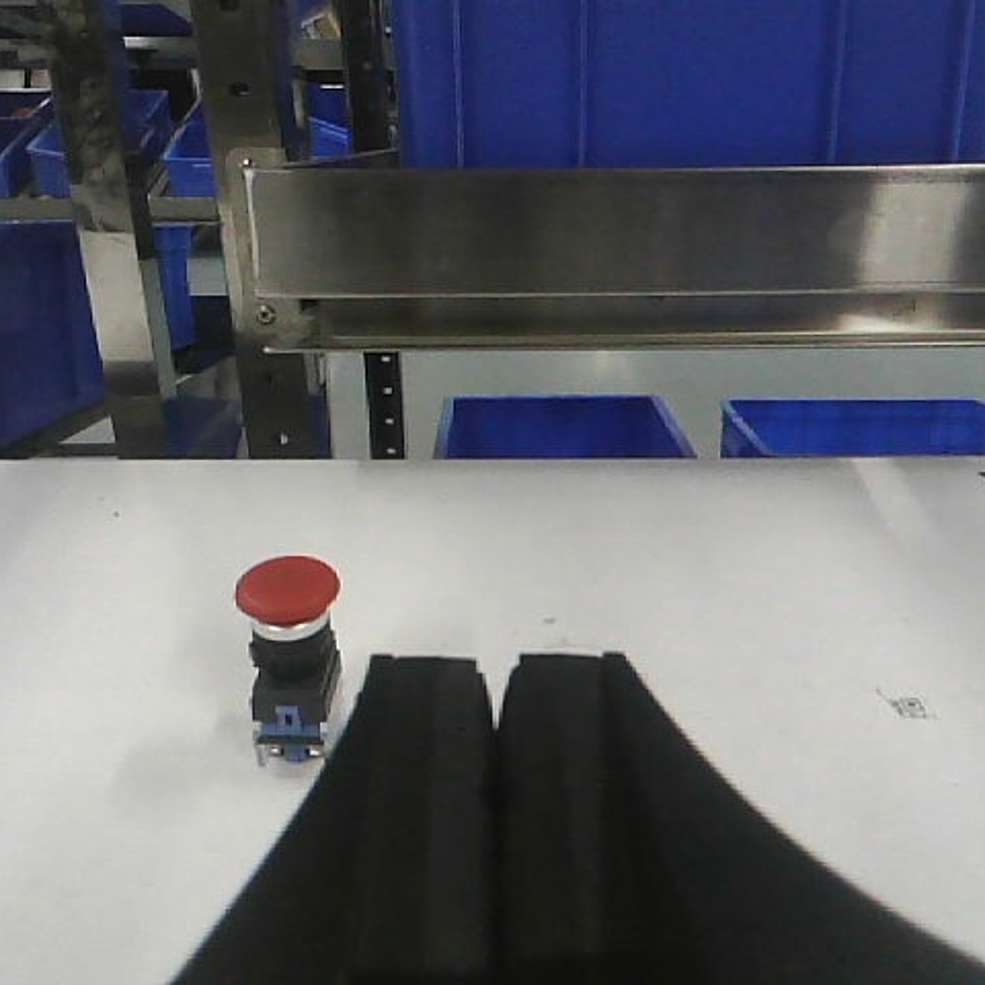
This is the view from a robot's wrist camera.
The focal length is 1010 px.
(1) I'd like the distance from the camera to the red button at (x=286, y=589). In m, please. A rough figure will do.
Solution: Looks like 0.37 m.
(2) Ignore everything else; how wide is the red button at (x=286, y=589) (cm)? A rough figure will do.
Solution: I'd say 4 cm.
